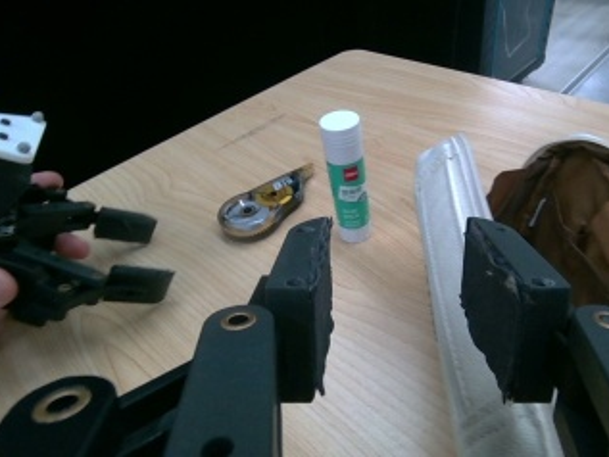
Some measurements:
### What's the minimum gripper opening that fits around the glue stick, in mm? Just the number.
24

